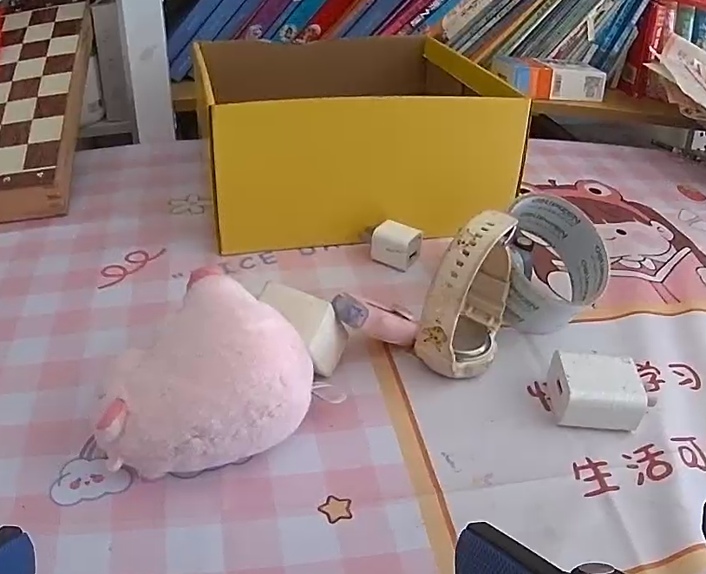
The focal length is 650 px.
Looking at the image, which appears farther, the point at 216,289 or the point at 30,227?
the point at 30,227

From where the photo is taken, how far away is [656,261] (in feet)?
1.697

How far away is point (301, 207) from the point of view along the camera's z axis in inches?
18.39

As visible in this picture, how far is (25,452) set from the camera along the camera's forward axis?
0.992ft

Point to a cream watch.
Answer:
(467, 305)

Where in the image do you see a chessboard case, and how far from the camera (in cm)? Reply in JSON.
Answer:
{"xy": [8, 122], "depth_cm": 51.1}

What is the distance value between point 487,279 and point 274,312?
0.146 metres

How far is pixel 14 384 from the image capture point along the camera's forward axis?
1.132 feet

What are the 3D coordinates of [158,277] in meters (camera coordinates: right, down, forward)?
(-0.137, -0.008, 0.445)

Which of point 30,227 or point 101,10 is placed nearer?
point 30,227

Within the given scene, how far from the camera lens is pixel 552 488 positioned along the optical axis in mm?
311

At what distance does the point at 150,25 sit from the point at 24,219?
235 mm

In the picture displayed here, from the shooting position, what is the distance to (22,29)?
1.908 feet

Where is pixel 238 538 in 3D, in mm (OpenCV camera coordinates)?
(-50, 113, 273)

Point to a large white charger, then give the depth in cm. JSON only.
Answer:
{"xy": [598, 392], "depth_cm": 33.8}

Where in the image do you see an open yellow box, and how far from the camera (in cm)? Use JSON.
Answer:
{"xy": [368, 157], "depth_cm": 45.6}

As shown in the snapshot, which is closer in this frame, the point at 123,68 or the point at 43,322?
the point at 43,322

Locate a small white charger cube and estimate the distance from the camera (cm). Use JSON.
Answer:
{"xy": [395, 246], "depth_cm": 46.0}

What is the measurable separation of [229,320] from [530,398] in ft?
0.608

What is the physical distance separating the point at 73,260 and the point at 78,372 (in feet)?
0.441

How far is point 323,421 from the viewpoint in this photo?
33.9cm

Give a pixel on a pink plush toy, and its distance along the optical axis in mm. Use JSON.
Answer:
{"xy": [212, 383], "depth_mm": 274}

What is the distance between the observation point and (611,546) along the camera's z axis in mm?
282
